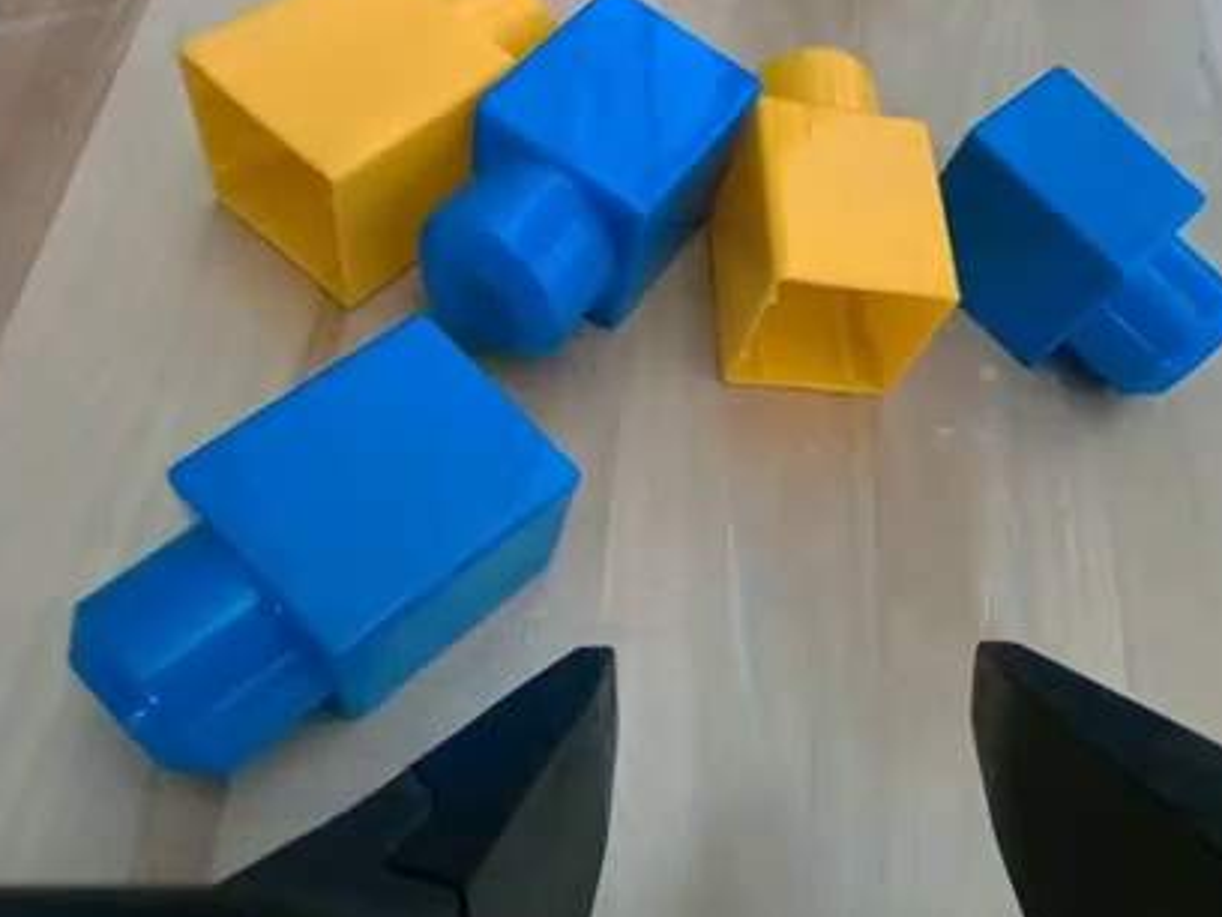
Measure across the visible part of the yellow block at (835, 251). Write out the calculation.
Real size ≈ 5.9 cm
Opposite edges: (835, 52), (835, 391)
Size in the image = 391 − 52 = 339 px
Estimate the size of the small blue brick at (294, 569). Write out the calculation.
Real size ≈ 5.8 cm
Opposite edges: (114, 718), (505, 396)
Size in the image = √((505 − 114)² + (718 − 396)²) = 507 px
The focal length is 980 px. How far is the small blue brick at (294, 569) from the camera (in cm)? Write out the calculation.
Depth = focal length × real size ÷ size in the image = 980 × 5.8 ÷ 507 = 11.2 cm
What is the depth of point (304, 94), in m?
0.136
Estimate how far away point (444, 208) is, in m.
0.142
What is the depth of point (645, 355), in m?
0.170
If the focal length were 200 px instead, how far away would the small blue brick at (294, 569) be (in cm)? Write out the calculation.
Depth = focal length × real size ÷ size in the image = 200 × 5.8 ÷ 507 = 2.3 cm
